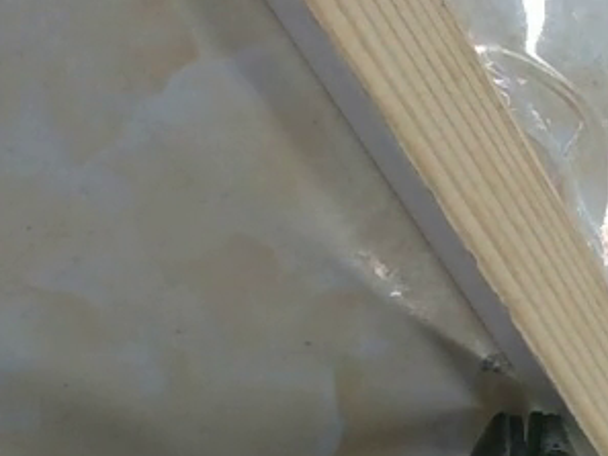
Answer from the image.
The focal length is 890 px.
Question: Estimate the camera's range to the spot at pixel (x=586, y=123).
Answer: Around 139 millimeters.

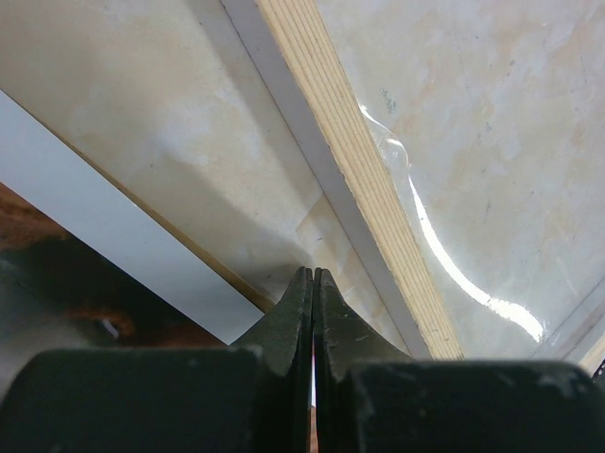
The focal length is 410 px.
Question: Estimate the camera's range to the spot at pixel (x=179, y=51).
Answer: Around 111 millimeters.

